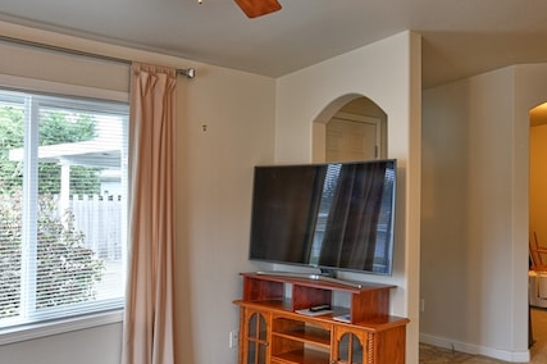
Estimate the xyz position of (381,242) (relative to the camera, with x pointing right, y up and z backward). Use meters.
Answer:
(0.67, -0.38, -2.96)

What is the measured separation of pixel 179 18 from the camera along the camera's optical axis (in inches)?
112

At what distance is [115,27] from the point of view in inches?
118

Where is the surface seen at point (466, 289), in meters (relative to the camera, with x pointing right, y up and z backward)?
(1.75, -0.97, -4.21)

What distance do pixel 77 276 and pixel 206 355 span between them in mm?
1134

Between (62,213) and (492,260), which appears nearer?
(62,213)

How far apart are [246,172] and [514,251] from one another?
7.67 feet

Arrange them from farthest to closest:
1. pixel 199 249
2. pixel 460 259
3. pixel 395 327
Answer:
pixel 460 259
pixel 199 249
pixel 395 327

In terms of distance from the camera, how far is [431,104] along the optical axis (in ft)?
15.3

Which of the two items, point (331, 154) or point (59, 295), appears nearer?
point (59, 295)

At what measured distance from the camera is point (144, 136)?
3231 mm

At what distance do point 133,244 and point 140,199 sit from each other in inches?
11.4

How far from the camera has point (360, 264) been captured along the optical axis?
305 cm

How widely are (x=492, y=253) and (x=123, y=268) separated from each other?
2995mm

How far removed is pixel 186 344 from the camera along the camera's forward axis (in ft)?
11.5

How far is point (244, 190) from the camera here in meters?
3.89

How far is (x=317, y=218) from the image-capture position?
3373 mm

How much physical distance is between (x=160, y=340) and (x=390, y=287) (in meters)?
1.55

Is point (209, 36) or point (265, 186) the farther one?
point (265, 186)

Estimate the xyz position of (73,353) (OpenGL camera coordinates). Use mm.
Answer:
(-1212, -1045, -3034)

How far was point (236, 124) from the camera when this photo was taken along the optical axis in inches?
152

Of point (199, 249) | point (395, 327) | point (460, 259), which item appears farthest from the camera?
point (460, 259)

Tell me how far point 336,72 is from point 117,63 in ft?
5.01
